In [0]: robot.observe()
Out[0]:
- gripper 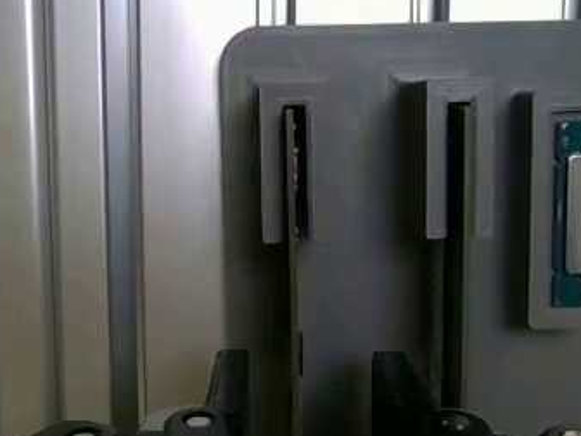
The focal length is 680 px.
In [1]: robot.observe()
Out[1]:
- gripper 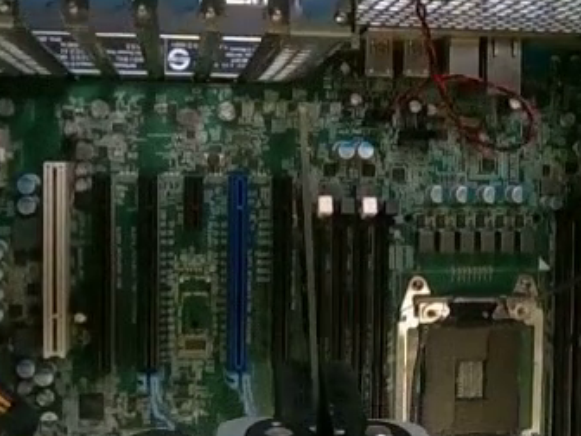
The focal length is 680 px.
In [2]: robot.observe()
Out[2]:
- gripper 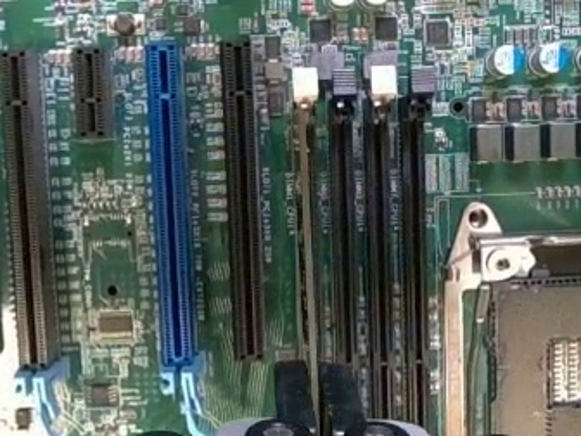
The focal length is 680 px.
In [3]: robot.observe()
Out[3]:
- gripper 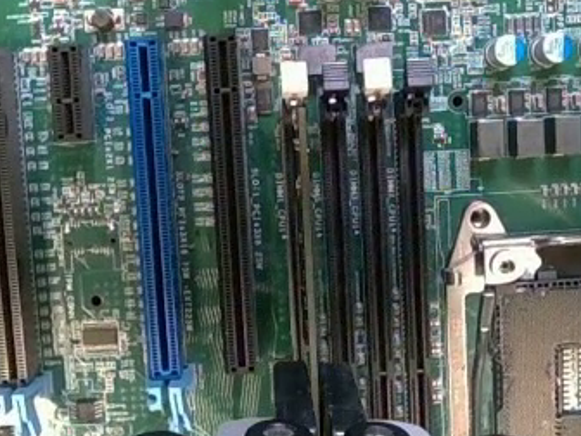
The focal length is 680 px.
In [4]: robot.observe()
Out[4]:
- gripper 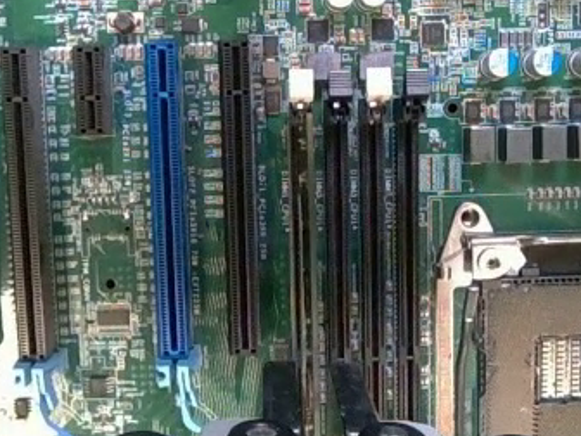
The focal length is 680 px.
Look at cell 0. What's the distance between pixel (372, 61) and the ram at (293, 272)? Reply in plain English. 5.8 centimeters or so.
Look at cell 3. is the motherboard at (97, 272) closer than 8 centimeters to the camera no
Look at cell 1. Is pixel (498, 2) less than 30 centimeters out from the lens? yes
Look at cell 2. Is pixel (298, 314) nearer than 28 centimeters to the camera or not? yes
